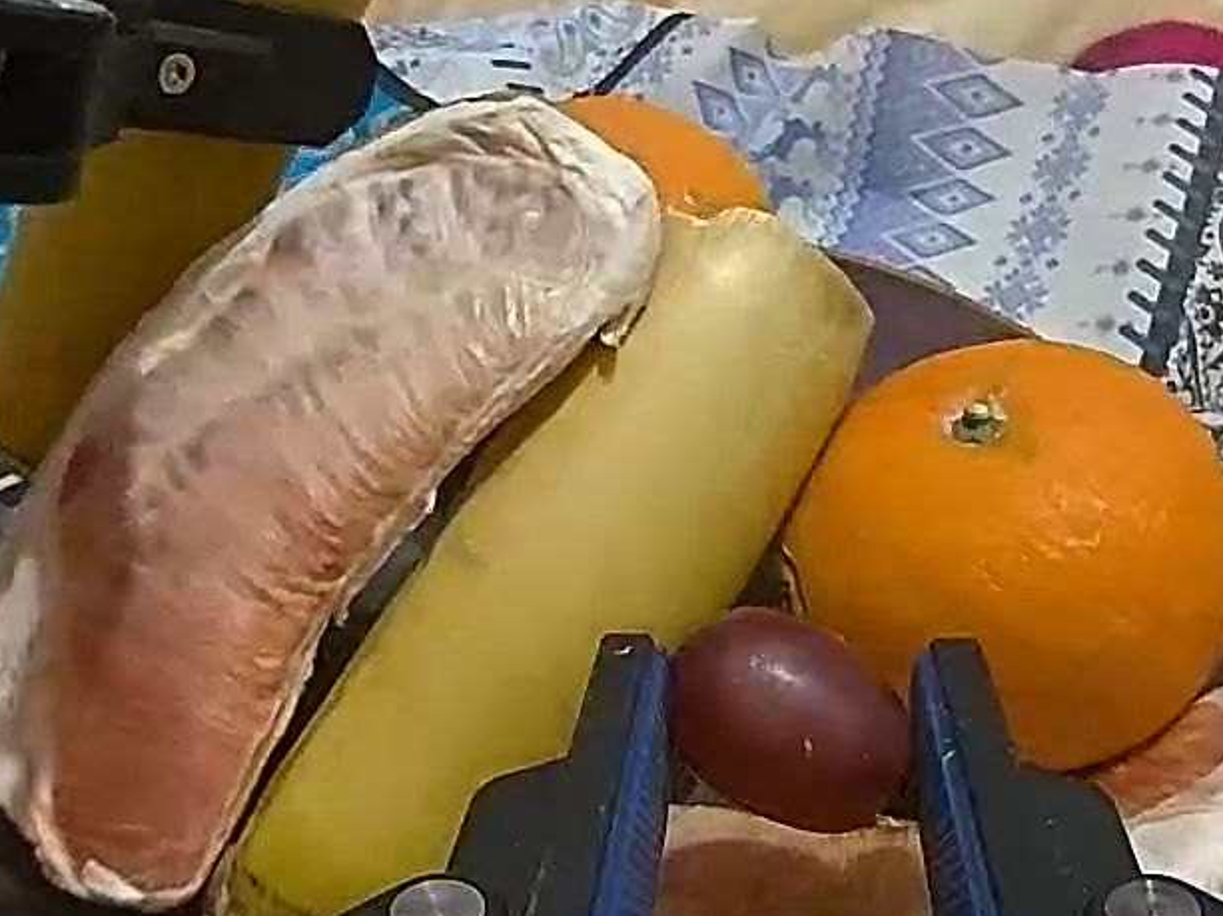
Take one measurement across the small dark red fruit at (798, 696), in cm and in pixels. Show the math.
Real size ≈ 1.9 cm
Endpoints: (750, 810), (827, 631)
Apparent size = √((827 - 750)² + (810 - 631)²) = 195 px
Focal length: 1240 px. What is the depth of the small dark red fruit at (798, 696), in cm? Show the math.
Depth = focal length · real size / apparent size = 1240 · 1.9 / 195 = 12.1 cm
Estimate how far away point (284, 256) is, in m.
0.144
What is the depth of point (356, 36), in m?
0.157
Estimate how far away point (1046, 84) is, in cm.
37.4
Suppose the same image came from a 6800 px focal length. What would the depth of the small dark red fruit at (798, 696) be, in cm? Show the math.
Depth = focal length · real size / apparent size = 6800 · 1.9 / 195 = 66.3 cm
